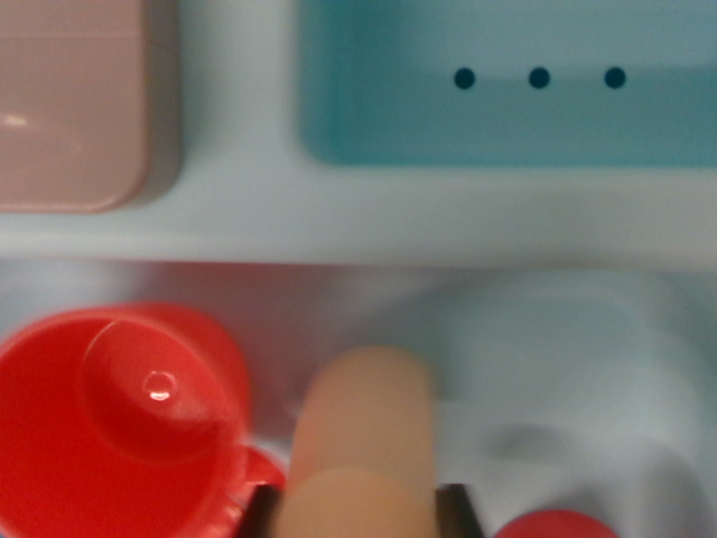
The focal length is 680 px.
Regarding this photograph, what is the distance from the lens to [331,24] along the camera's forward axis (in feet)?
0.40

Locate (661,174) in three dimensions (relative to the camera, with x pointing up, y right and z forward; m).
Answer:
(0.016, 0.048, 0.112)

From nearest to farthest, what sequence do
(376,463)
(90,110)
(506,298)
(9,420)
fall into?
(90,110), (376,463), (9,420), (506,298)

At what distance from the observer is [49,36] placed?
96 millimetres

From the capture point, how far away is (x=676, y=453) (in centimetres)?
17.3

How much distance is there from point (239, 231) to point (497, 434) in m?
0.10

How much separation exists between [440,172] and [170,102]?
0.04 metres

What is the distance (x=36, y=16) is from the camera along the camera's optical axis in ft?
0.31

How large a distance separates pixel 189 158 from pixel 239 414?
60 mm

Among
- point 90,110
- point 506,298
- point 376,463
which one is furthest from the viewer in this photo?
point 506,298

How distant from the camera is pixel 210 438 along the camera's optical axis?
177 mm

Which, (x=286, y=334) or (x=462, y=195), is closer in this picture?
(x=462, y=195)

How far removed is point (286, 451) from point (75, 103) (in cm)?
11.2

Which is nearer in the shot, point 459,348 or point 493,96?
point 493,96

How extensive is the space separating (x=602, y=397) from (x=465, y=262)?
0.08 meters

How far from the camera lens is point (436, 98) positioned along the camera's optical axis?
0.496 feet

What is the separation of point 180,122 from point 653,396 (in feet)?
0.44

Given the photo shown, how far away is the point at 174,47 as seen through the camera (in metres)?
0.10

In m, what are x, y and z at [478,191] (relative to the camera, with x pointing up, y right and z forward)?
(0.014, 0.019, 0.112)

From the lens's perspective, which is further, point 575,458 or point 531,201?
point 575,458

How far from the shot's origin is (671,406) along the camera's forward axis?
0.566ft

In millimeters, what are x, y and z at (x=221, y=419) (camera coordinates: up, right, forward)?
(-37, -36, 177)

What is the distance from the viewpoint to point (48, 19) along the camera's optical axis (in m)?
0.10
